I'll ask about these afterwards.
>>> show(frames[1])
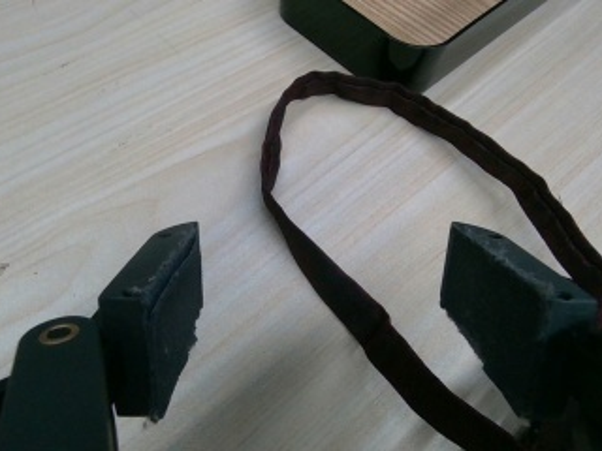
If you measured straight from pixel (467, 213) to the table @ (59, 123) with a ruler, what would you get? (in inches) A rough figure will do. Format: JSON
{"result_in": 7}
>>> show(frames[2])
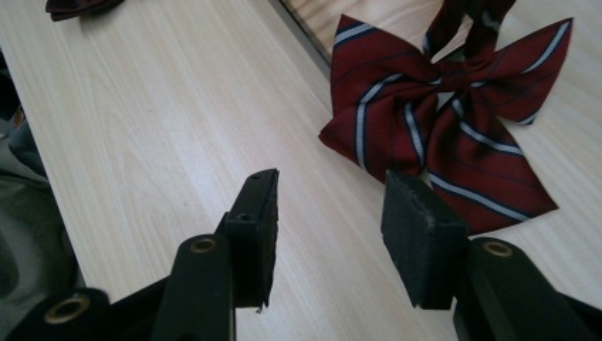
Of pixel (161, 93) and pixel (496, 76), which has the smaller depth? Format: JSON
{"result": "pixel (496, 76)"}
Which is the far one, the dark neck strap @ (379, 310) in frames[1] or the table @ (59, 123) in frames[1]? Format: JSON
{"result": "table"}
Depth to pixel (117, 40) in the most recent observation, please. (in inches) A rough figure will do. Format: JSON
{"result_in": 10}
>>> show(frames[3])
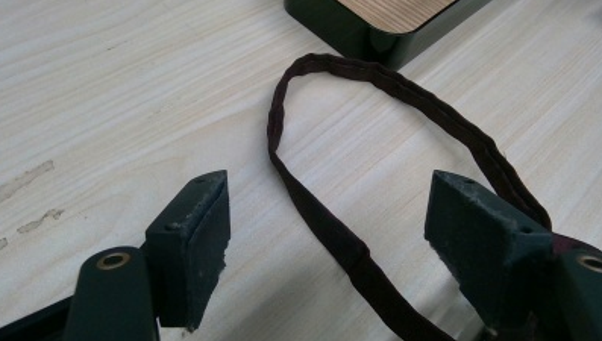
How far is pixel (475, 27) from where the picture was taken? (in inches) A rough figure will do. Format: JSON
{"result_in": 9}
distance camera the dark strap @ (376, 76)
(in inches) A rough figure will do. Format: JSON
{"result_in": 8}
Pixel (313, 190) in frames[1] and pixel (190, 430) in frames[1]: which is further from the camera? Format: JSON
{"result": "pixel (313, 190) in frames[1]"}
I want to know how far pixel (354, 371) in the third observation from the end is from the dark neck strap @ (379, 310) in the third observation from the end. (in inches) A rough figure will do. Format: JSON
{"result_in": 1}
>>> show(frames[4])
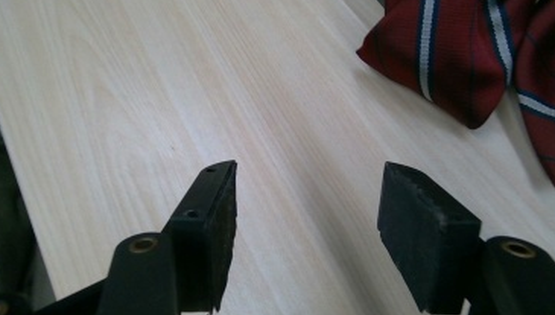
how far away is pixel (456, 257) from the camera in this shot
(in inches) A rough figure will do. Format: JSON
{"result_in": 3}
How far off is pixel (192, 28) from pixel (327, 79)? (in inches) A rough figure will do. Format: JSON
{"result_in": 3}
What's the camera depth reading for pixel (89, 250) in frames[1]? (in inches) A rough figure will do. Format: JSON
{"result_in": 6}
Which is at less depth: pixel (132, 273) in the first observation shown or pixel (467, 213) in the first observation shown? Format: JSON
{"result": "pixel (132, 273) in the first observation shown"}
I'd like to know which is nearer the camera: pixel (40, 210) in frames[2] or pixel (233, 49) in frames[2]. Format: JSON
{"result": "pixel (233, 49) in frames[2]"}
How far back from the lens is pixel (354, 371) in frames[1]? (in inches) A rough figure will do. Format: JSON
{"result_in": 5}
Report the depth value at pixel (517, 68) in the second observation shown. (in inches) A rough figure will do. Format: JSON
{"result_in": 6}
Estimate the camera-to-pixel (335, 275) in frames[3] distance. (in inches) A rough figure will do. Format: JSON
{"result_in": 6}
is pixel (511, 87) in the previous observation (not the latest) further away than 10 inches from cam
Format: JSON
{"result": false}
